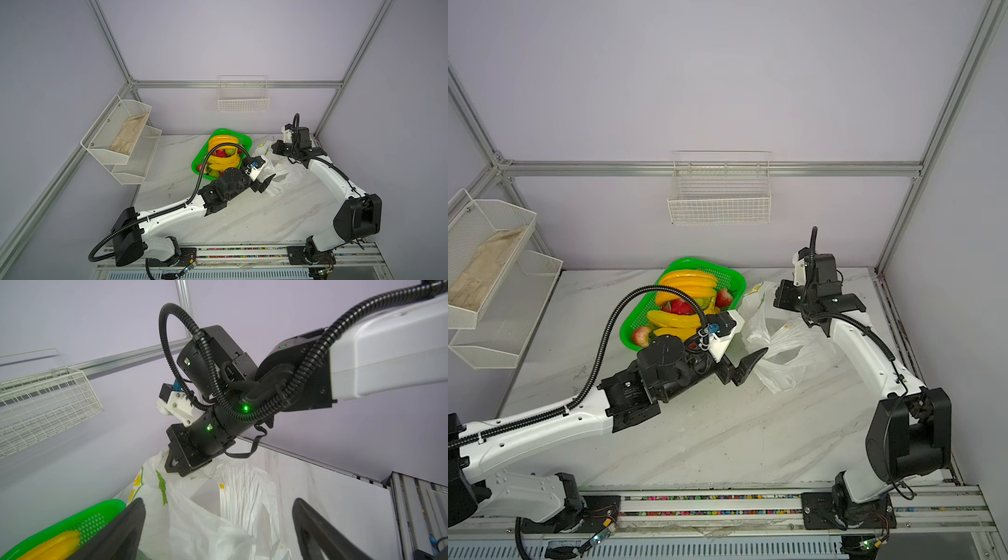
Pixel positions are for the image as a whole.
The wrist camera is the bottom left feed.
How far is the white plastic bag seen at <242, 498> from the end effector fingertips, in mm? Leave out the unit. -> 125
